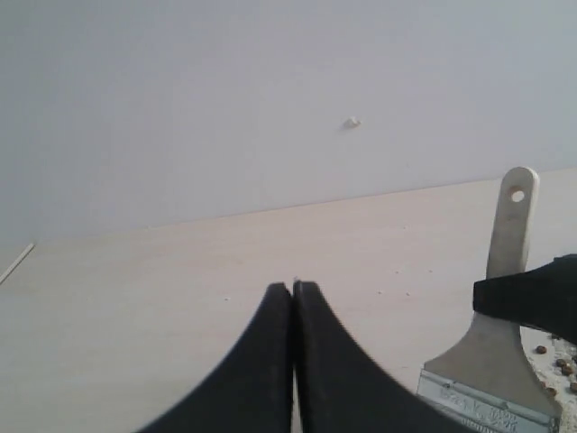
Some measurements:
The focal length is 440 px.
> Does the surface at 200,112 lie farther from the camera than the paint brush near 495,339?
Yes
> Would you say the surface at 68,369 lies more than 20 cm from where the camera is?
Yes
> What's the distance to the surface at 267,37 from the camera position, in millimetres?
Around 589 mm
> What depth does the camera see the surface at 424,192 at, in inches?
Around 27.8 in
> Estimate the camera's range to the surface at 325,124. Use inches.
Around 25.7 in
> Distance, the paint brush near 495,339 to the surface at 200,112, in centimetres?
Around 52.1 cm
